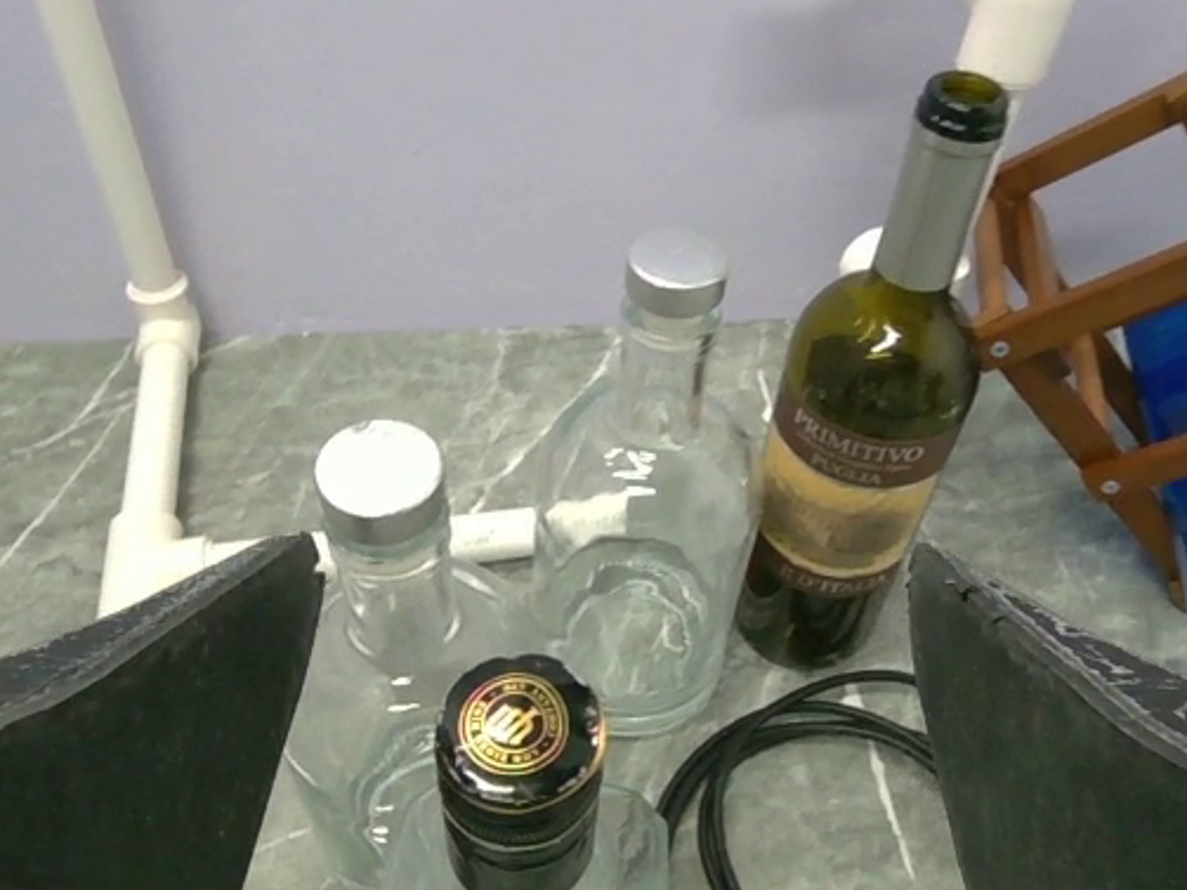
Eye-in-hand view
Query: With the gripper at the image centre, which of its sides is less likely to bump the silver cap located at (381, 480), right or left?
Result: Right.
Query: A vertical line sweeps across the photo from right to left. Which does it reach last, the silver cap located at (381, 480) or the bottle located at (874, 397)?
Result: The silver cap.
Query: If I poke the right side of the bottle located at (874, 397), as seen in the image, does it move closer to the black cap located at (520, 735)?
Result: Yes.
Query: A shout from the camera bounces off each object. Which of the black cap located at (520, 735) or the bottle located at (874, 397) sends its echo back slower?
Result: The bottle.
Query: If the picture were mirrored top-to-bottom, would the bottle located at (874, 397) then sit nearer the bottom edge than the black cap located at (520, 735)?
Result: Yes.
